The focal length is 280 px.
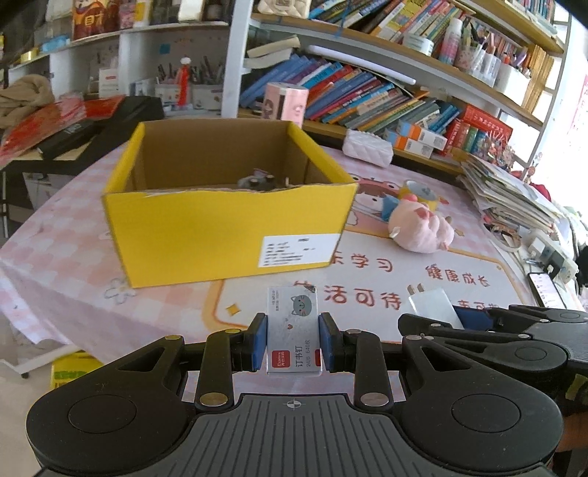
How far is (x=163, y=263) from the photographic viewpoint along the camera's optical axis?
0.248 m

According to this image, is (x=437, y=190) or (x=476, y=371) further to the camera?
(x=437, y=190)

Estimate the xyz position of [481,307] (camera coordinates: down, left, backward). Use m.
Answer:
(0.081, -0.278, -0.336)

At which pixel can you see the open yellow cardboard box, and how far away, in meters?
[228,235], 0.252 meters

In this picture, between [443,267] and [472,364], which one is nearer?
[472,364]

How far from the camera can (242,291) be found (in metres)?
0.287

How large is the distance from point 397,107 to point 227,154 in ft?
1.763

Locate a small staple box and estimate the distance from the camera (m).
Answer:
(293, 326), 0.138 m

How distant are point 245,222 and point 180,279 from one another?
0.098 m

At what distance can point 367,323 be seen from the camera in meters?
0.286

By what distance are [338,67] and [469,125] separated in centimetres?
46.8

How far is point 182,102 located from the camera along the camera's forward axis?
61.7cm

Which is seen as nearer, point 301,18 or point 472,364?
point 472,364

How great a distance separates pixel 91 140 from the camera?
0.478 metres

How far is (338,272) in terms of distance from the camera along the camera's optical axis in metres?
0.336

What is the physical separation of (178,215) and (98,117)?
0.598 metres

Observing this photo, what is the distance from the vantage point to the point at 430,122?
680 millimetres

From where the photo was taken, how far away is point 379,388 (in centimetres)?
6.4

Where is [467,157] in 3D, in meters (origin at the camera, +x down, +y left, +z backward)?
(-0.287, -0.516, -0.670)
